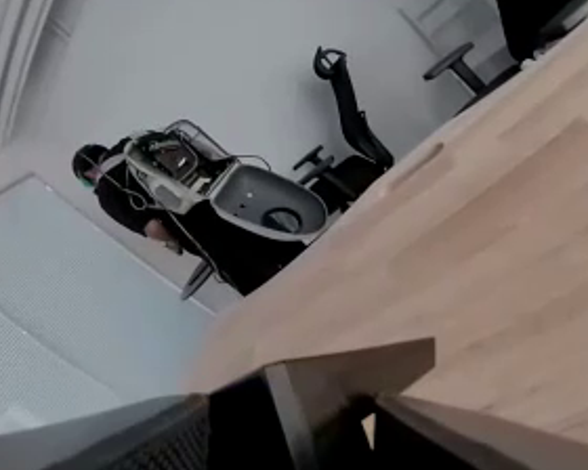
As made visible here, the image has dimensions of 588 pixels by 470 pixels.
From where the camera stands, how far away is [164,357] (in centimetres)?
218.8

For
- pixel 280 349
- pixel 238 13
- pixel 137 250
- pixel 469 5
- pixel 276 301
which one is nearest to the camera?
pixel 280 349

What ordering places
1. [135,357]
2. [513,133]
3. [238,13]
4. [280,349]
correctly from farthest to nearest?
[135,357]
[238,13]
[280,349]
[513,133]

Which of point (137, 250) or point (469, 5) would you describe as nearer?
point (469, 5)

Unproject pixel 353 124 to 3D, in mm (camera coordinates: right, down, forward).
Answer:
(315, -578, 1612)

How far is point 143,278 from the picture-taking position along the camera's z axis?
8.069 feet

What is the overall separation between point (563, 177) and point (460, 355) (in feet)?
0.558

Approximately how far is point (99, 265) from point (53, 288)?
41.5 centimetres

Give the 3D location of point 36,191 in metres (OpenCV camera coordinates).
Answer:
(-2.054, -0.357, 2.118)

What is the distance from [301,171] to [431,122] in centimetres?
88.6

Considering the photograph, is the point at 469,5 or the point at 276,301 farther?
the point at 469,5

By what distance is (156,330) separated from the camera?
2273 mm

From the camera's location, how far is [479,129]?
1.237 ft

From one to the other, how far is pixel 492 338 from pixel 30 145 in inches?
128.62

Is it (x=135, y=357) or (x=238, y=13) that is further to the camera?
(x=135, y=357)

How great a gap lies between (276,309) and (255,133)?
1.711 meters

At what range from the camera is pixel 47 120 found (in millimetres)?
2128

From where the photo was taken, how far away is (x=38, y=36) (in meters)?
1.597

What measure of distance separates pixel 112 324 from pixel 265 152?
1.634 metres

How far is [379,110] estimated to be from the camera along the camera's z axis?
1859 mm

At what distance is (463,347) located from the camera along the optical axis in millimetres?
205

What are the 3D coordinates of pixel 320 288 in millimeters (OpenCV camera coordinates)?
(38, 77, 455)

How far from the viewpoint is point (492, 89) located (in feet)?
3.337
